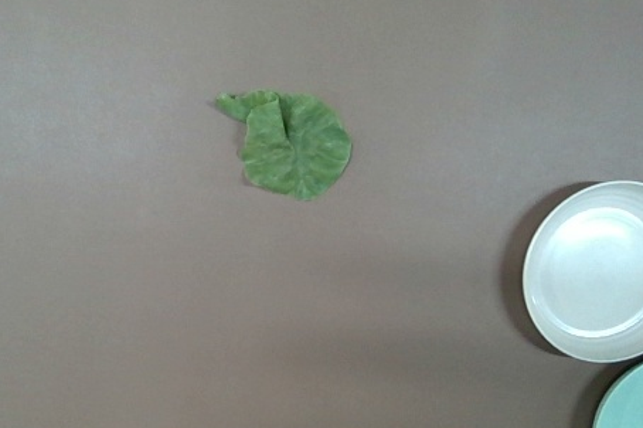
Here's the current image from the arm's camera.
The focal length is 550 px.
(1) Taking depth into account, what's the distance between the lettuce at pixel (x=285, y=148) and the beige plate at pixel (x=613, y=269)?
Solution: roughly 0.389 metres
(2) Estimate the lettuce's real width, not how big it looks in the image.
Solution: roughly 0.115 metres
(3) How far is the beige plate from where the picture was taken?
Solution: roughly 0.604 metres
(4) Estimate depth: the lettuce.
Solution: roughly 0.573 metres
